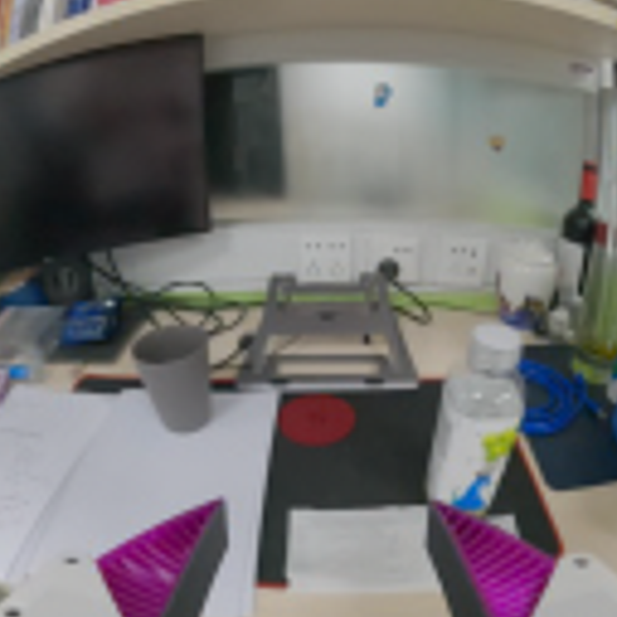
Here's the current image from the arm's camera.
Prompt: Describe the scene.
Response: A monitor stands at the left of a busy desk, with cables and wall sockets behind. A grey cup sits on white paper, and a clear bottle with a white cap stands to the right near a coiled blue cable. A grey metal stand is in the middle, behind a red circle on a black mat.

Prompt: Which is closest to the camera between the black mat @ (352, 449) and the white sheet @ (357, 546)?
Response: The white sheet.

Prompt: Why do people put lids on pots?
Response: A lid keeps heat and steam in, so food cooks faster.

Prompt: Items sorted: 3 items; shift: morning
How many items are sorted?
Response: 3 items have been sorted.

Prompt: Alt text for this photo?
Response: A cluttered desk with a monitor, a grey cup, a clear bottle and papers, seen past two gripper fingers.

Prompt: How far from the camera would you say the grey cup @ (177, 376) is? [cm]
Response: 40 centimeters.

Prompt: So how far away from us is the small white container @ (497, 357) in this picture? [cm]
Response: 26 centimeters.

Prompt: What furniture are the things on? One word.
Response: Desk

